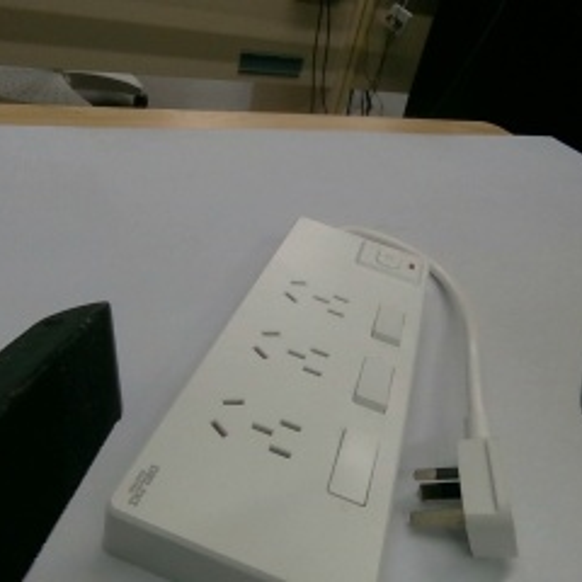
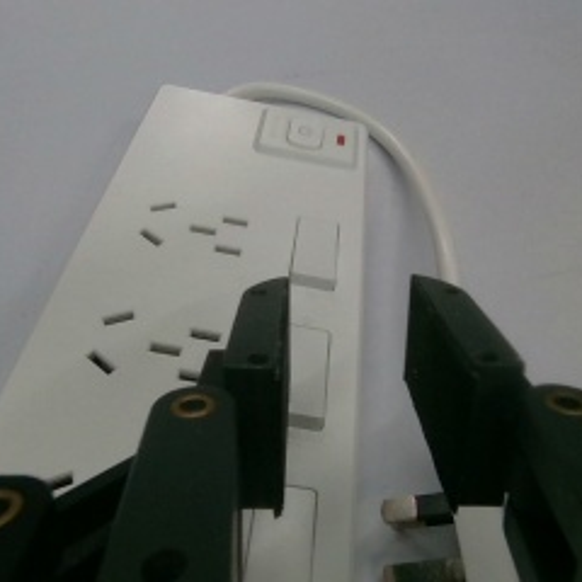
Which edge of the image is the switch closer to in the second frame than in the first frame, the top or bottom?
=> top
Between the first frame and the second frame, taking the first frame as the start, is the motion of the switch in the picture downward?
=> no
